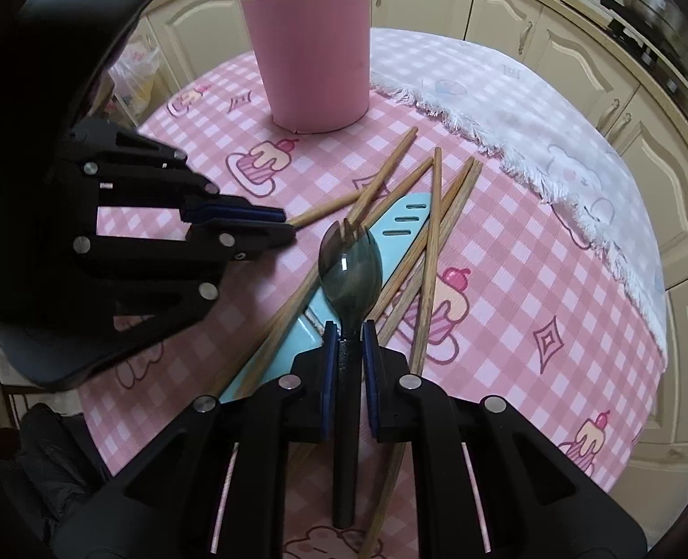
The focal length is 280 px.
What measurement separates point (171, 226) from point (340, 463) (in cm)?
17.6

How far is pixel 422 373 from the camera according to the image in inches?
5.09

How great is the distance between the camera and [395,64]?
0.677 ft

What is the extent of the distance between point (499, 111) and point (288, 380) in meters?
0.255

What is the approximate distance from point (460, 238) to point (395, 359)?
0.290 ft

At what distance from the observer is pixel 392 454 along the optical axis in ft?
0.384

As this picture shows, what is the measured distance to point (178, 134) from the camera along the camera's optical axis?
0.195m

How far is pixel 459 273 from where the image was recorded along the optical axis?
14.4 centimetres

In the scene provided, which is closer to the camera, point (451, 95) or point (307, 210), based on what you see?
point (307, 210)

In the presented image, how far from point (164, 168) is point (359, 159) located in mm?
121

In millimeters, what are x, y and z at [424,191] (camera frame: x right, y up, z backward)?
(50, 55, -161)

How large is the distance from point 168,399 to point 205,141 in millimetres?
194

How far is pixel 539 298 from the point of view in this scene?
5.34 inches

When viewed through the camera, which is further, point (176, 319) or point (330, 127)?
point (330, 127)

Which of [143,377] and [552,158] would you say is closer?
[143,377]

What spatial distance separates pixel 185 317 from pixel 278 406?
0.043m

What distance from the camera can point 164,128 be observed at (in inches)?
7.90

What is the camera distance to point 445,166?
0.545ft

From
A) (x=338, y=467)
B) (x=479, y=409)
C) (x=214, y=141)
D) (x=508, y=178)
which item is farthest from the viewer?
(x=214, y=141)

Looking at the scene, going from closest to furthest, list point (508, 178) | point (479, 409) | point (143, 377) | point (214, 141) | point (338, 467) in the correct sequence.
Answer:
point (479, 409) → point (338, 467) → point (143, 377) → point (508, 178) → point (214, 141)

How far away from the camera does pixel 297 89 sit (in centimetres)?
14.5

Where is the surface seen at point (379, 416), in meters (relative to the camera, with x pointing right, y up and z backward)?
(0.010, -0.040, -0.073)

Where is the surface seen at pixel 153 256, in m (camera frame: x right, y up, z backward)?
(-0.067, 0.007, -0.080)
